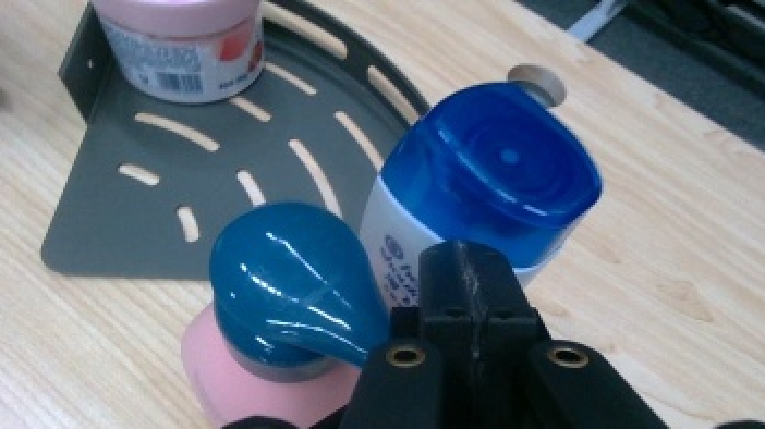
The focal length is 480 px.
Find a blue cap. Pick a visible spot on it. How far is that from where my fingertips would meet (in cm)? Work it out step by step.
Where the fingertips would meet: pixel (448, 288), depth ≈ 11.2 cm
Blue cap: pixel (491, 173), depth ≈ 10.2 cm
Ahead = object depth − fingertip depth = 10.2 − 11.2 = -1.0 cm
Right of the fingertips ≈ 0.8 cm
Down from the fingertips ≈ -2.5 cm
Total distance = √(ahead² + right² + down²) = √((-1.0)² + 0.8² + (-2.5)²) = 2.8 cm
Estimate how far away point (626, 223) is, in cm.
32.6
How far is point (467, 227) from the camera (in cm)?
9.9
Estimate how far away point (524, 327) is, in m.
0.08
